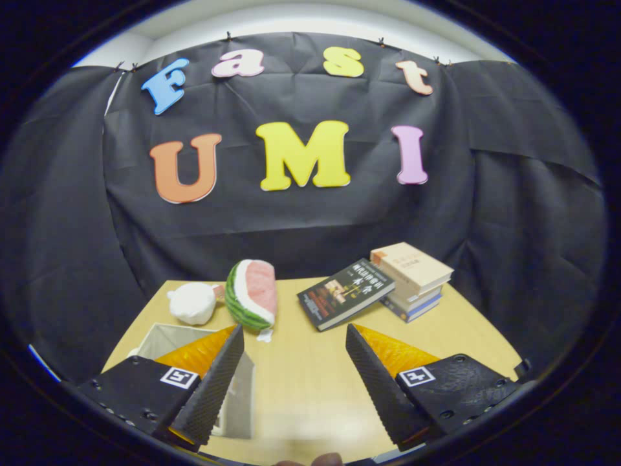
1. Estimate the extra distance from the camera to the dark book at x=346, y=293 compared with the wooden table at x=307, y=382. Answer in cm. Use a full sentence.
Subtracting the depth of the wooden table at x=307, y=382 from that of the dark book at x=346, y=293 gives 22.9 cm.
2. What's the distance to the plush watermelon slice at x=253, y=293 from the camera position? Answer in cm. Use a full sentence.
Relative to the camera, the plush watermelon slice at x=253, y=293 sits at a depth of 51.0 cm.
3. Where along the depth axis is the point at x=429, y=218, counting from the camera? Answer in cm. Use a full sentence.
The point at x=429, y=218 has a depth from the camera of 88.8 cm.
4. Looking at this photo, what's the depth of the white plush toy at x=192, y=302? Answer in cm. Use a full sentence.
The white plush toy at x=192, y=302 appears at a camera distance of 48.2 cm.
